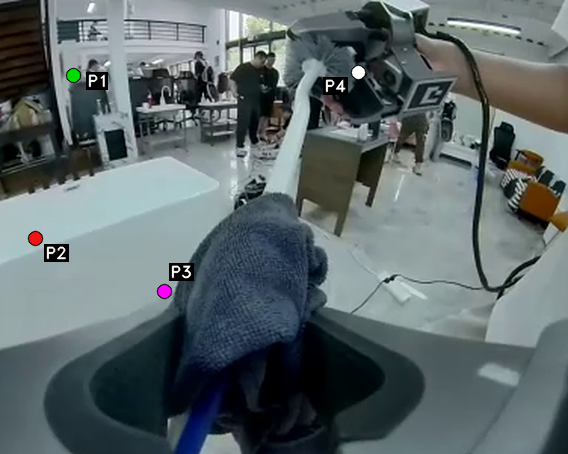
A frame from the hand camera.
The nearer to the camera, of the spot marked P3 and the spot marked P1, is the spot marked P3.
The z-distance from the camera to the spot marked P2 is 59.2 cm.
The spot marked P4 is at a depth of 23.6 cm.
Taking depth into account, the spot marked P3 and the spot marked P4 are 131.1 cm apart.
